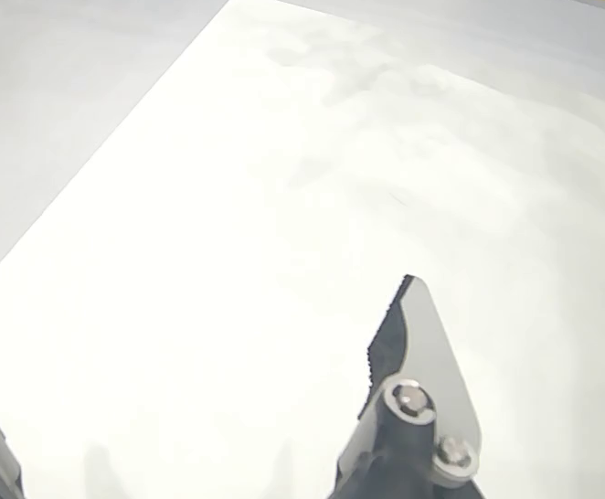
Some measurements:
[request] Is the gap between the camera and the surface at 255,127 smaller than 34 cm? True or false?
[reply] false
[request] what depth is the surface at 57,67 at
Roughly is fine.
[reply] About 148 cm.
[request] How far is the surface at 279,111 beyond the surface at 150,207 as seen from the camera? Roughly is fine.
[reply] Estimated 13 cm.
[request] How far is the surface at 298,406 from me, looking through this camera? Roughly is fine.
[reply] It's about 31 cm away.
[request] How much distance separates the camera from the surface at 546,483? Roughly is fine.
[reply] About 33 cm from the camera.
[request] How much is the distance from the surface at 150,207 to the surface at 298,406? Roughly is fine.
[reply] ~21 cm
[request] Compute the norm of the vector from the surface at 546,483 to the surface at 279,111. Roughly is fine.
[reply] Estimated: 41 cm.
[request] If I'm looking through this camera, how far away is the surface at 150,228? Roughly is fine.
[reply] The surface at 150,228 sits about 37 cm away.
